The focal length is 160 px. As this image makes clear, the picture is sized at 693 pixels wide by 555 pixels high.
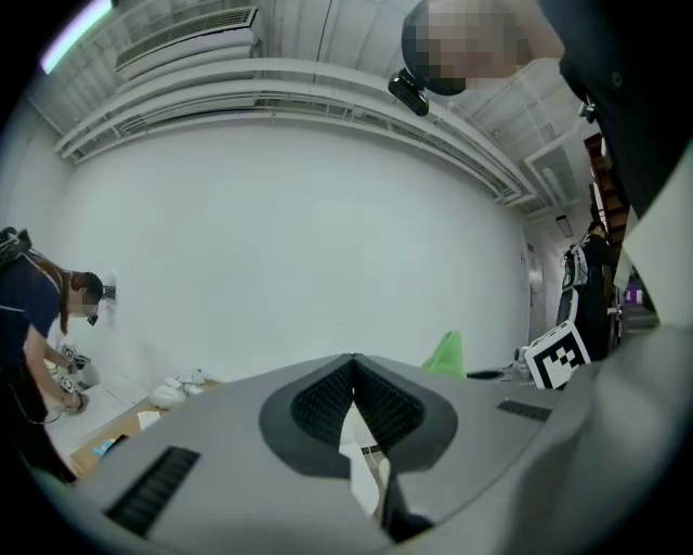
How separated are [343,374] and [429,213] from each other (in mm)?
1449

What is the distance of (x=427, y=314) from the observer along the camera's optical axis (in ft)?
3.56

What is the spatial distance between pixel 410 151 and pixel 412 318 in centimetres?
153.9

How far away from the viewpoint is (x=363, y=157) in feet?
3.73

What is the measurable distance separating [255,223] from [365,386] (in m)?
1.05

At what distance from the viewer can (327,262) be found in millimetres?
959

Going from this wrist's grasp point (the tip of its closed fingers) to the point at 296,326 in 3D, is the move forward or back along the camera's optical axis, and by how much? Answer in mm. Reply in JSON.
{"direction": "forward", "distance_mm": 755}

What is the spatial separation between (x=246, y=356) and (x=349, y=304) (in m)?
0.67

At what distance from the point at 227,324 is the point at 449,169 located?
7.859 ft

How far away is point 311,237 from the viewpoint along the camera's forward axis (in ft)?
3.13

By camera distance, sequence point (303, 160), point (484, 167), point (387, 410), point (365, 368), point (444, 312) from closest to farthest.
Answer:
point (387, 410), point (365, 368), point (303, 160), point (444, 312), point (484, 167)

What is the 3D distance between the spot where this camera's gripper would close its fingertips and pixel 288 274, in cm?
85.9

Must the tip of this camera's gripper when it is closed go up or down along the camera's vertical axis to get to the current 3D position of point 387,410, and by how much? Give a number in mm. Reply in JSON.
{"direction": "down", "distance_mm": 17}

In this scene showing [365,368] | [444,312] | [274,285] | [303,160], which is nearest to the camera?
[365,368]

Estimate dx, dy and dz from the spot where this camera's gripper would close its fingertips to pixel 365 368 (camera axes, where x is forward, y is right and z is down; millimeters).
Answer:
(-19, 2, 2)

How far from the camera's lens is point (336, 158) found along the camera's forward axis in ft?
3.53

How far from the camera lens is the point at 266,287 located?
853 millimetres

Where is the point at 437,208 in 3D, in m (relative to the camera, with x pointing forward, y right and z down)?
(1.267, 0.788, -0.596)

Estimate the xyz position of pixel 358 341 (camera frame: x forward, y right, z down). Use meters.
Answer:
(0.941, 0.064, 0.397)

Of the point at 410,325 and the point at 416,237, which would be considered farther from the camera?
the point at 416,237

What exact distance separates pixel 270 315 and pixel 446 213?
1.60m

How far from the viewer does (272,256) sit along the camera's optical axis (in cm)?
88.2

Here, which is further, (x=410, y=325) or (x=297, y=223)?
(x=410, y=325)

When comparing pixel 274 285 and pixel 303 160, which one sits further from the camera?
pixel 303 160

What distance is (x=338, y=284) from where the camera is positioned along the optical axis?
95.8cm

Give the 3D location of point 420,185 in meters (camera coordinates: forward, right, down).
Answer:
(1.252, 0.633, -0.793)

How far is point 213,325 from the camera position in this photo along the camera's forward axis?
0.74 metres
